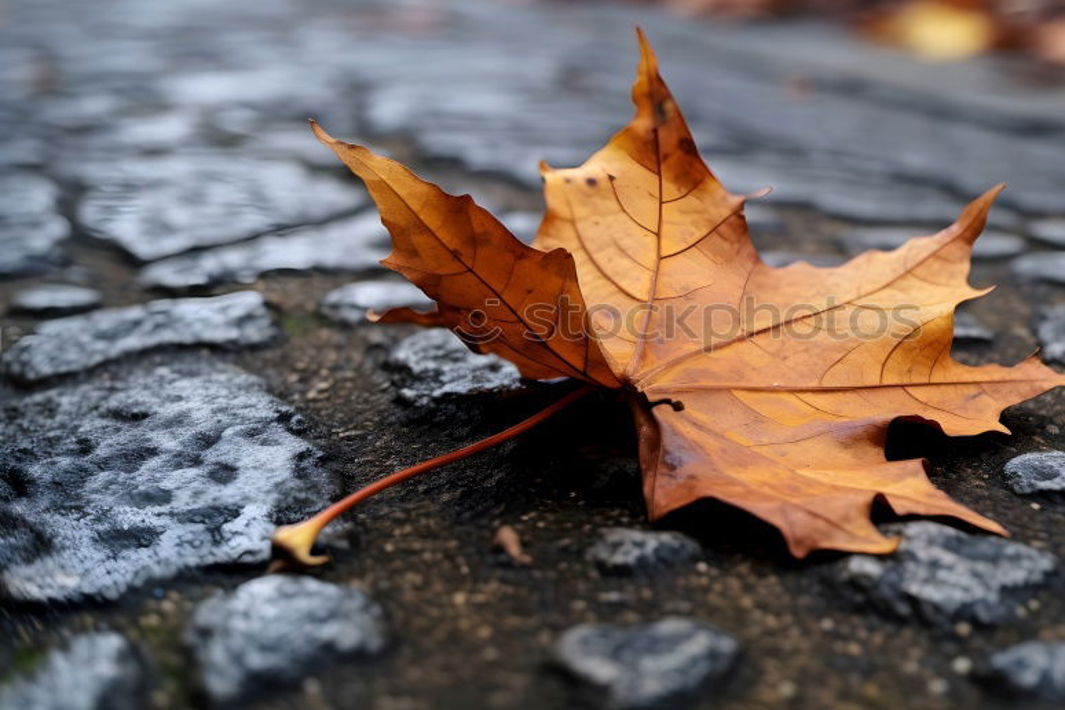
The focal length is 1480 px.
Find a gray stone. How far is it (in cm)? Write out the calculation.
Pixel: (202, 201)
Edge pixels: (79, 204), (362, 196)
Apparent size = sqrt((362 - 79)^2 + (204 - 196)^2) = 283 px
Physical size ≈ 7.1 cm
Distance = focal length * physical size / apparent size = 1480 * 7.1 / 283 = 37.1 cm
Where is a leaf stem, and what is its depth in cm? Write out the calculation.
Pixel: (310, 527)
Edge pixels: (269, 566), (593, 387)
Apparent size = sqrt((593 - 269)^2 + (566 - 387)^2) = 370 px
Physical size ≈ 5.0 cm
Distance = focal length * physical size / apparent size = 1480 * 5.0 / 370 = 20.0 cm
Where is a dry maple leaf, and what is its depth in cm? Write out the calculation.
Pixel: (674, 343)
Edge pixels: (317, 134), (1005, 431)
Apparent size = sqrt((1005 - 317)^2 + (431 - 134)^2) = 749 px
Physical size ≈ 11.6 cm
Distance = focal length * physical size / apparent size = 1480 * 11.6 / 749 = 22.9 cm
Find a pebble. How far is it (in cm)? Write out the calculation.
Pixel: (277, 255)
Edge pixels: (139, 280), (387, 238)
Apparent size = sqrt((387 - 139)^2 + (280 - 238)^2) = 252 px
Physical size ≈ 5.5 cm
Distance = focal length * physical size / apparent size = 1480 * 5.5 / 252 = 32.3 cm
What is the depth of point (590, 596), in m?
0.199
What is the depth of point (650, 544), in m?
0.206
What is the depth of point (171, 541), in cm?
20.9
